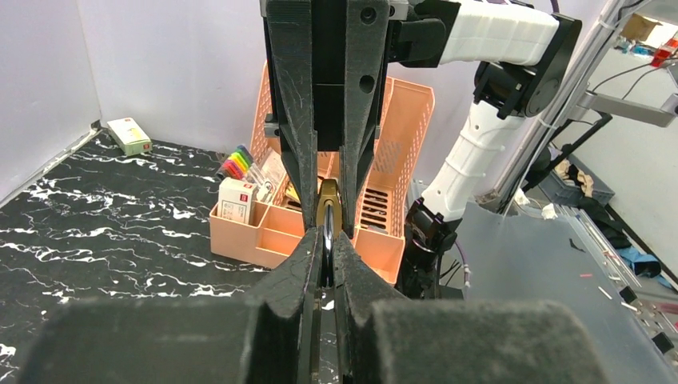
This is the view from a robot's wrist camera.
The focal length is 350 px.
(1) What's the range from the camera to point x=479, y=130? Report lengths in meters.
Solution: 0.503 meters or so.
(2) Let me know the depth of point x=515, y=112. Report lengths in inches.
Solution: About 18.3 inches.
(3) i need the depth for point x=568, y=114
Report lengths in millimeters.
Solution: 743 millimeters or so.
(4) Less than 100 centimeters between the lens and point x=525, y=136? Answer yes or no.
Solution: Yes.
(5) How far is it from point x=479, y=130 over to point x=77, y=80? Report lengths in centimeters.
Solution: Looks like 84.0 centimeters.
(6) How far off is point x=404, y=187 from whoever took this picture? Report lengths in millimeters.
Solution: 715 millimeters or so.
